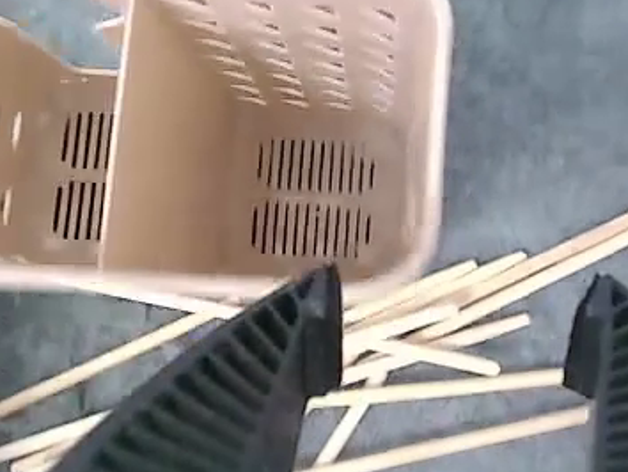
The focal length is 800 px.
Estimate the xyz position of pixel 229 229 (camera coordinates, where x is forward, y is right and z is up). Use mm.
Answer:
(318, -33, 3)

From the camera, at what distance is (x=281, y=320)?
0.12 m

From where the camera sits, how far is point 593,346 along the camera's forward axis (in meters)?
0.12

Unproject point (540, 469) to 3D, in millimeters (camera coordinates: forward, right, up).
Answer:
(305, 84, -87)

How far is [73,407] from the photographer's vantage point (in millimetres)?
323

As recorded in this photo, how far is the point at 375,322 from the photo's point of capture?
0.31 metres

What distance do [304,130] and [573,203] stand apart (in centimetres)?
11.0

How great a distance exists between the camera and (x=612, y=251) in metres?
0.31

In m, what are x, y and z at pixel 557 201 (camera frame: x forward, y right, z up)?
(0.310, 0.095, 0.013)

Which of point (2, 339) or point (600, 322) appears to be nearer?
point (600, 322)

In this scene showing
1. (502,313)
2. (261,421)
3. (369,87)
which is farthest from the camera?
(502,313)

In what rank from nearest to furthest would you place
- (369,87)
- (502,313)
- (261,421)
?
(261,421), (369,87), (502,313)

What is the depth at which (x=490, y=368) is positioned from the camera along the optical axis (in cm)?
30.8

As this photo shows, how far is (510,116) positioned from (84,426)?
0.20 metres

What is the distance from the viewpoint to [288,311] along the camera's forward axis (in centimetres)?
12.4

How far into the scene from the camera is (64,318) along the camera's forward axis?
325mm

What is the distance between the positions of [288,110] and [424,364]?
112 mm

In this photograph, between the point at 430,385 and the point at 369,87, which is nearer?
the point at 369,87

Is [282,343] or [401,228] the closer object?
[282,343]

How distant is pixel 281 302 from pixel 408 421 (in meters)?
0.20

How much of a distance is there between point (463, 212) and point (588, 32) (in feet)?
0.29

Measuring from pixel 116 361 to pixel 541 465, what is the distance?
6.49 inches

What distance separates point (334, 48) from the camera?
0.23 m
